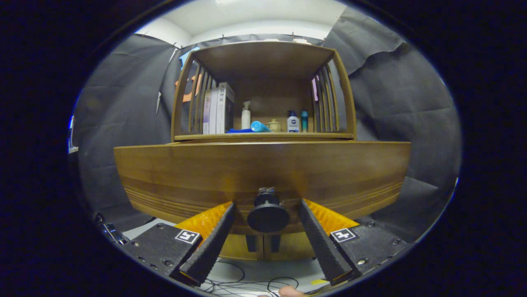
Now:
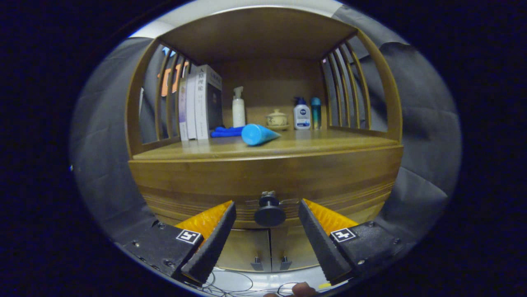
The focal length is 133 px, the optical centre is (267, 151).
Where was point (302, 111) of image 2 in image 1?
[293, 121]
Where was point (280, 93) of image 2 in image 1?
[277, 105]
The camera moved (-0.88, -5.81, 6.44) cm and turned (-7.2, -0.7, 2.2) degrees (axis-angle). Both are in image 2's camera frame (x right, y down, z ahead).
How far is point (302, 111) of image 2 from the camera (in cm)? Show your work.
In image 1: (293, 121)
Lens distortion: too large to triangulate
Estimated depth ≈ 53.4 cm
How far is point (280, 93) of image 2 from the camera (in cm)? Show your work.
In image 1: (277, 105)
Lens distortion: too large to triangulate
Estimated depth ≈ 54.8 cm
